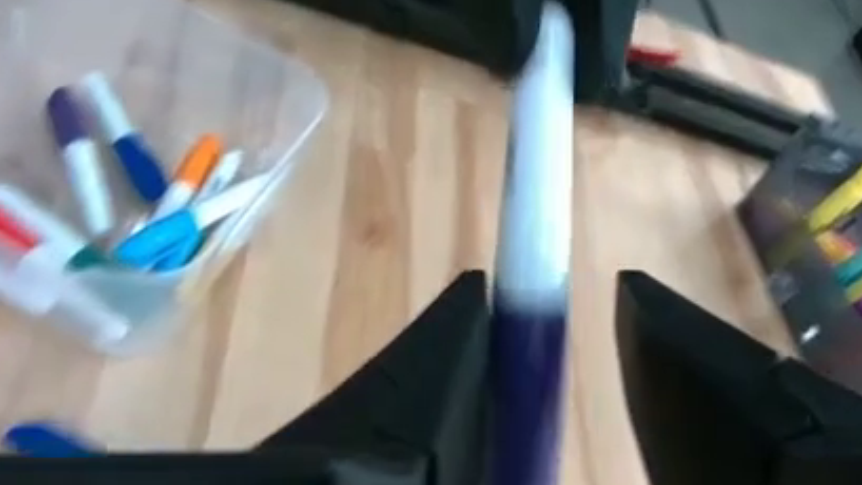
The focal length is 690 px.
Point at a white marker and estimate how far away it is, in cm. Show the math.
Location: (538, 178)
Endpoints: (493, 281), (567, 286)
Span in pixels = sqrt((567 - 493)**2 + (286 - 281)**2) = 74 px
Real span ~ 1.0 cm
Depth = focal length * real span / span in pixels = 690 * 1.0 / 74 = 9.3 cm
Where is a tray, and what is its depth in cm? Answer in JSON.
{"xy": [287, 83], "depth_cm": 43.1}
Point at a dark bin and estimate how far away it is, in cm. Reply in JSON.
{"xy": [823, 273], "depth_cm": 47.5}
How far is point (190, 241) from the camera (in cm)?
31.2
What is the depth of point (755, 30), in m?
3.095
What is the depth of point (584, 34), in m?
0.117
